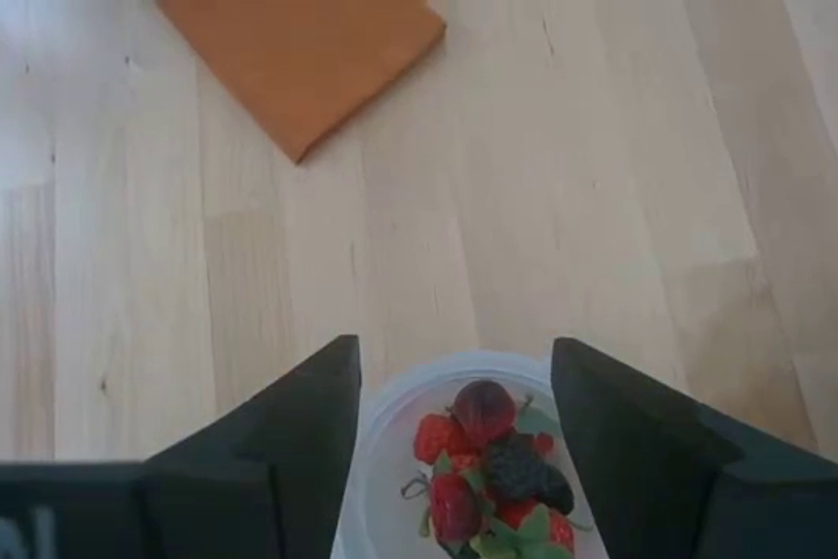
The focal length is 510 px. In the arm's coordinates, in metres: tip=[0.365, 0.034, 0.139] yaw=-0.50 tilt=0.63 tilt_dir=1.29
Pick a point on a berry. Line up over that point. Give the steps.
Berry: pixel (484, 402)
Where the gripper would land: (478, 382)
Error right in the image ≈ 0.000 m
Error up in the image ≈ -0.007 m
Image right, in the arm's axes = (cos(yaw), sin(yaw)) = (cos(-0.50), sin(-0.50)) = (0.878, -0.479)
Image up, in the arm's axes = (-sin(yaw), cos(yaw)) = (0.479, 0.878)
Move = error right × image right + error up × image up = 0.000 × (0.878, -0.479) + (-0.007) × (0.479, 0.878) = (-0.003, -0.006) m
Goal = tip + move = (0.365, 0.034) + (-0.003, -0.006) = (0.362, 0.028) m
Length of the move = √((-0.003)² + (-0.006)²) = 0.007 m
Already lined up (within 0.02 m)? 0.007 < 0.02, so yes
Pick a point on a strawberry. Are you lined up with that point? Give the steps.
Strawberry: pixel (455, 517)
Where the gripper would land: (478, 382)
Error right in the image ≈ -0.011 m
Error up in the image ≈ -0.048 m
Image right, in the arm's axes = (cos(yaw), sin(yaw)) = (cos(-0.50), sin(-0.50)) = (0.878, -0.479)
Image up, in the arm's axes = (-sin(yaw), cos(yaw)) = (0.479, 0.878)
Move = error right × image right + error up × image up = -0.011 × (0.878, -0.479) + (-0.048) × (0.479, 0.878) = (-0.033, -0.037) m
Goal = tip + move = (0.365, 0.034) + (-0.033, -0.037) = (0.332, -0.003) m
Length of the move = √((-0.033)² + (-0.037)²) = 0.050 m
Lined up (within 0.02 m)? 0.050 ≥ 0.02, so no
